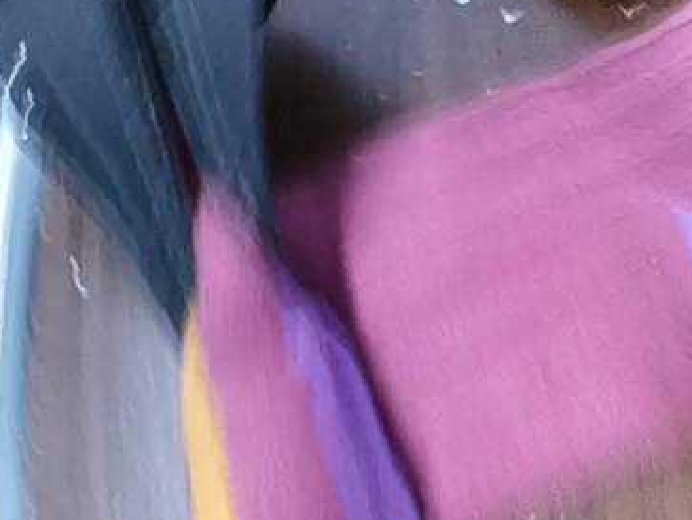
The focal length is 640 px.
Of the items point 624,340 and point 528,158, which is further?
point 528,158

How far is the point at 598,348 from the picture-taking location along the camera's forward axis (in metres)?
0.114

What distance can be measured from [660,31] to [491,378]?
10.4 centimetres

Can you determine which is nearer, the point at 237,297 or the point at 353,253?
the point at 237,297

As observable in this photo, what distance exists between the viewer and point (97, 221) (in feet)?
0.517

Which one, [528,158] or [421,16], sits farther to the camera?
[421,16]

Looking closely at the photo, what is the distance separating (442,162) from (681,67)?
2.62 inches

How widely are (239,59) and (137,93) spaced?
0.019 meters

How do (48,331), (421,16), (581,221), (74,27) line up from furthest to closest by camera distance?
(421,16) → (48,331) → (581,221) → (74,27)

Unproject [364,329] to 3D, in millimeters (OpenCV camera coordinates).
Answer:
(4, 13, 125)

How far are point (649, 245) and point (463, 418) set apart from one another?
0.052 m

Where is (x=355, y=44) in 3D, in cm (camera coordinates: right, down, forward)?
(0.3, -5.9, 17.0)

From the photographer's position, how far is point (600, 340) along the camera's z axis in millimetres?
115

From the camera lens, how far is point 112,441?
0.133 m

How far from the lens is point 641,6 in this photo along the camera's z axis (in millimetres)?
160

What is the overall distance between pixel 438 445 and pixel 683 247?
0.064m

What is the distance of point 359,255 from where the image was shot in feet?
0.435

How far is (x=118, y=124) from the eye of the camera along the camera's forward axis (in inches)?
4.06

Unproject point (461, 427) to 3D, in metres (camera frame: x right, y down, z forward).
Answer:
(0.021, 0.030, 0.113)

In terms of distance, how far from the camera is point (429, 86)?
15.9 centimetres

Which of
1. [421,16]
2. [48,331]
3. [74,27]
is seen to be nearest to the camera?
[74,27]

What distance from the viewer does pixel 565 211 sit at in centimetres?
12.7

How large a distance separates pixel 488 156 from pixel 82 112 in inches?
3.25
